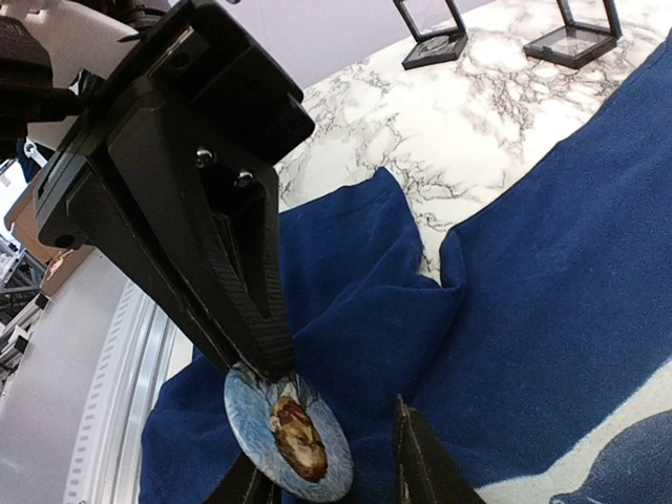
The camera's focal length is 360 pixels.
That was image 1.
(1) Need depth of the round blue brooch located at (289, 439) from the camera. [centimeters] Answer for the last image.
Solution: 7.6 cm
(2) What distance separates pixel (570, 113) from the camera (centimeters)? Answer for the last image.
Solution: 20.1 cm
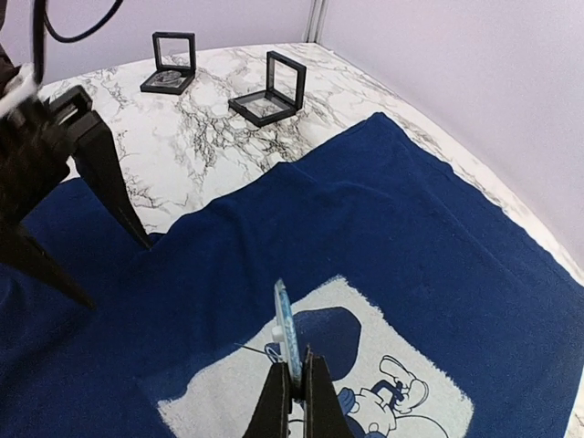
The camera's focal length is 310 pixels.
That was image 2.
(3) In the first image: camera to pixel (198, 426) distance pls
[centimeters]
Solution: 16.5 cm
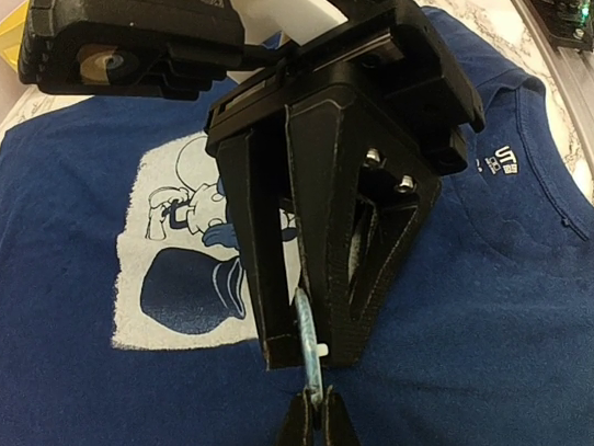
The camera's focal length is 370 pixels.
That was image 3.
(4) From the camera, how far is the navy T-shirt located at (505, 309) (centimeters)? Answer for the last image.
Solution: 16.1 cm
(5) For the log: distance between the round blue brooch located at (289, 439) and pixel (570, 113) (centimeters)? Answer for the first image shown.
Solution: 25.8 cm
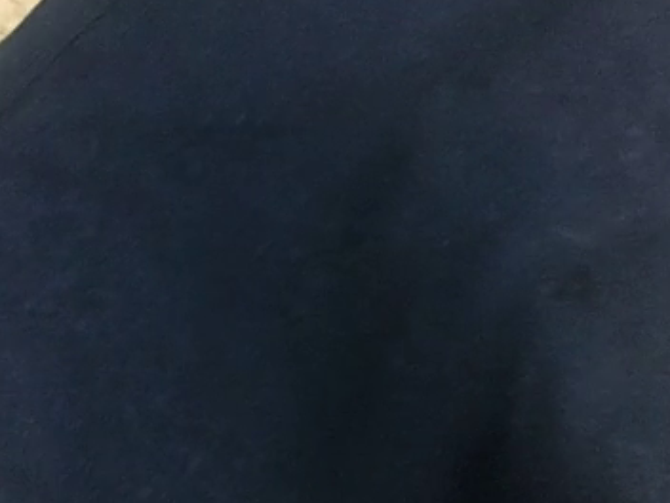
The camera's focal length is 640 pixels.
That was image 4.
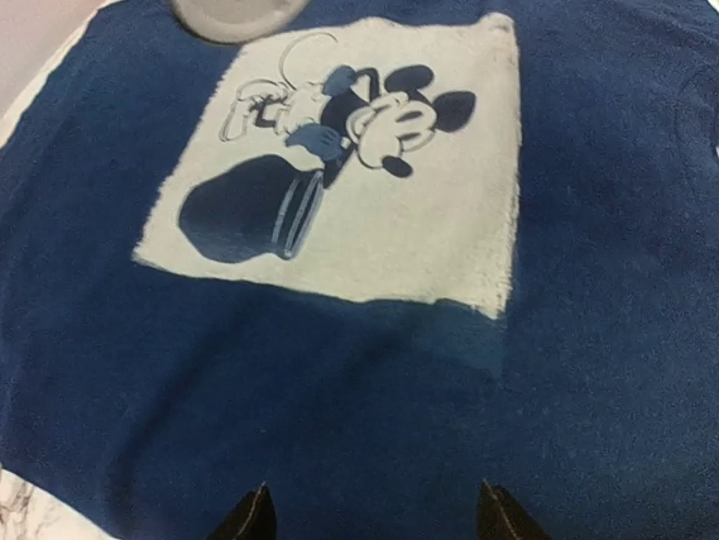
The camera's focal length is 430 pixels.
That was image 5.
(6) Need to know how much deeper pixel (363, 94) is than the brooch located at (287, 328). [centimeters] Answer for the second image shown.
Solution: 42.7 cm
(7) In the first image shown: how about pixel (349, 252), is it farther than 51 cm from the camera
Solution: no
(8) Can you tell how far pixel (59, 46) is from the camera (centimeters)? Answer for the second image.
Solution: 42.6 cm
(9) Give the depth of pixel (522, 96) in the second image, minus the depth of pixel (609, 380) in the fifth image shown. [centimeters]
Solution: 23.3 cm
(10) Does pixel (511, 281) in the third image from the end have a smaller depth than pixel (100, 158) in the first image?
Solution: no
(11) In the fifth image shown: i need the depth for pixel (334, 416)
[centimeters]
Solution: 14.5 cm
